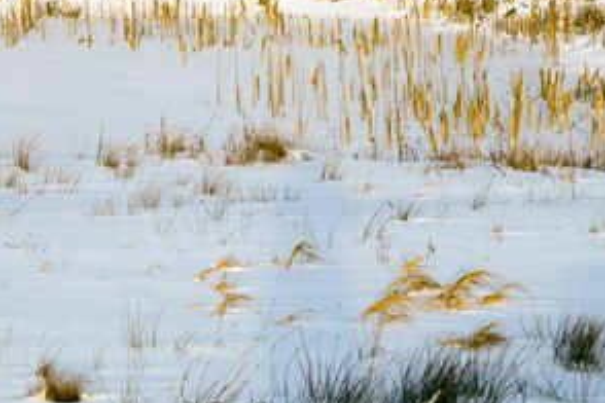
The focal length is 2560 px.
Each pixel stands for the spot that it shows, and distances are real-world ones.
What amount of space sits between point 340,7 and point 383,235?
1798 cm

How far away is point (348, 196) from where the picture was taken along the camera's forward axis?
1296 cm

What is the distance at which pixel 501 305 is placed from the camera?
9.16 meters

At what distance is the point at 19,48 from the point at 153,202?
13.0 meters

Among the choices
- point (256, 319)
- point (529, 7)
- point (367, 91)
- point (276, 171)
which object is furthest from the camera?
point (529, 7)

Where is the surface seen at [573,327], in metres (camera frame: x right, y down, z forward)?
(0.87, 0.40, 8.18)

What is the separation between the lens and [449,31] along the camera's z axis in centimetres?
2585

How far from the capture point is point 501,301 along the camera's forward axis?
9.19 metres

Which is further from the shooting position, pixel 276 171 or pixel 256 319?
pixel 276 171

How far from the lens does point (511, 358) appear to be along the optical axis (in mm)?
7958

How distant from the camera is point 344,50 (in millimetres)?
23154

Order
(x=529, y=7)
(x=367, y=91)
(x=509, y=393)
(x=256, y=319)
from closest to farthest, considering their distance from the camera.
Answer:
(x=509, y=393) < (x=256, y=319) < (x=367, y=91) < (x=529, y=7)

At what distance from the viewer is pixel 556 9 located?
25.6 m

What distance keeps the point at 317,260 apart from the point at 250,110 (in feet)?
32.4

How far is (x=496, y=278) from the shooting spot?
979 cm

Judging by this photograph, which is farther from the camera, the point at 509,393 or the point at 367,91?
the point at 367,91

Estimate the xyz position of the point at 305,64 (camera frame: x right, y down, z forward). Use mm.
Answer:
(27, -1228, 22934)

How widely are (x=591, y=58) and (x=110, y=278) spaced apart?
14.2 metres

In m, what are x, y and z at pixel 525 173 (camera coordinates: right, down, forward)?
(1.25, -0.16, 14.33)

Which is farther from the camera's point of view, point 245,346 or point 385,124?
point 385,124

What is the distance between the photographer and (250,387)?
7.28m

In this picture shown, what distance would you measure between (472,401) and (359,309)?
1.97m

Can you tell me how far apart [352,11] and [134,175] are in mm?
14865
